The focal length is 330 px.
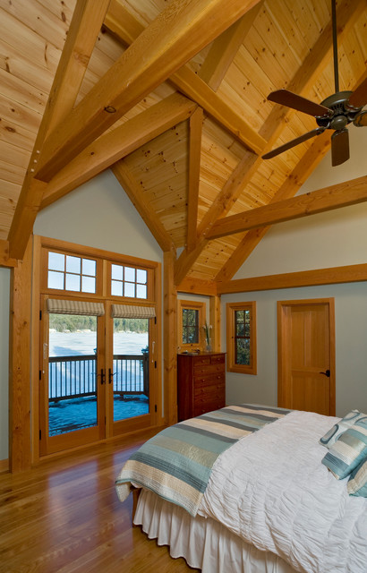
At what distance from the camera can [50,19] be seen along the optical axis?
87.7 inches

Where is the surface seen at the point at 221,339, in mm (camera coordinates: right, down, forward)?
(704, 985, 6098)

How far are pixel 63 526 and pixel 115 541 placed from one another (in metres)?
0.46

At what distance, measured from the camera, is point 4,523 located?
8.19ft

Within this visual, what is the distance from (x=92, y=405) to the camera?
4180mm

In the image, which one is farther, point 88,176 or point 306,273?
point 306,273

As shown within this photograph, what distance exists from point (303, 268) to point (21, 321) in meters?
3.94

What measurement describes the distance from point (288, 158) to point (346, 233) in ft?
4.45

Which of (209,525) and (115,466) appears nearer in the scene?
(209,525)

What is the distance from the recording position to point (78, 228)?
4.10 meters

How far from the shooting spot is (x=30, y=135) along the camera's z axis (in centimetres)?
267

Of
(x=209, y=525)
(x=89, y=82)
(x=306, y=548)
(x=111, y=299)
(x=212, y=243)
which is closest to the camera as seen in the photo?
(x=306, y=548)

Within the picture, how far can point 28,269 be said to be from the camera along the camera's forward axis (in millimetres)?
3541

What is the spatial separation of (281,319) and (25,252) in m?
3.77

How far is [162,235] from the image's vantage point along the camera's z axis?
16.4ft

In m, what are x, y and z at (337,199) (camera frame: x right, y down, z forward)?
(1.68, -0.96, 3.62)

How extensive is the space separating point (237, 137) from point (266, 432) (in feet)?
10.4

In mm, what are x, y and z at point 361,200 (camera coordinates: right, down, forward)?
(1893, -920, 3514)

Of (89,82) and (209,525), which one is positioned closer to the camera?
(209,525)

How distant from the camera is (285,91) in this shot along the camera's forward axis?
2.07 m

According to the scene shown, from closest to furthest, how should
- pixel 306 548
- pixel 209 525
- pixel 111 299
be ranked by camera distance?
pixel 306 548
pixel 209 525
pixel 111 299

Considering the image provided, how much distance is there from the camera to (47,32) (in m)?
2.28

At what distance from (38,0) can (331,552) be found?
3.46 meters
